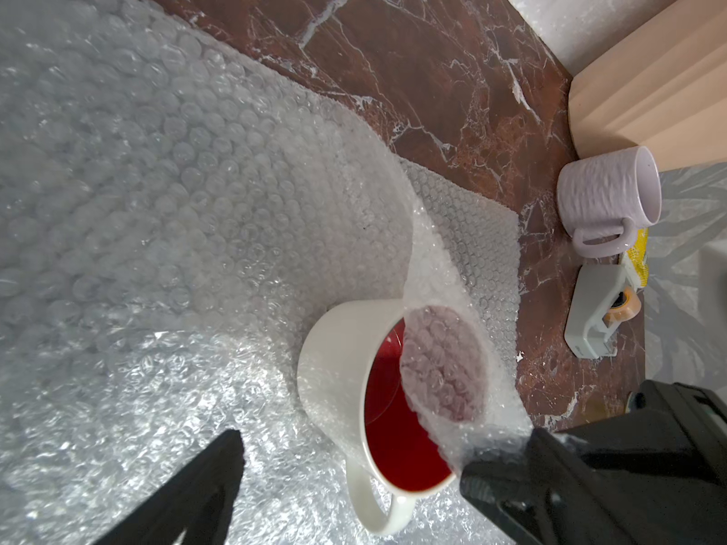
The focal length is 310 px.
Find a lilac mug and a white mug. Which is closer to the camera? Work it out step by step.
Lilac mug: at (610, 184), depth: about 35.1 cm
White mug: at (347, 335), depth: about 15.1 cm
Compare the depths: 15.1 < 35.1
Closer to the camera: white mug
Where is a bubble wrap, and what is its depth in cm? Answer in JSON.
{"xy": [177, 203], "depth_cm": 16.2}
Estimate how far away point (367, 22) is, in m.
0.245
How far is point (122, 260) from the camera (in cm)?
14.7
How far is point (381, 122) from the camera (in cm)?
24.7
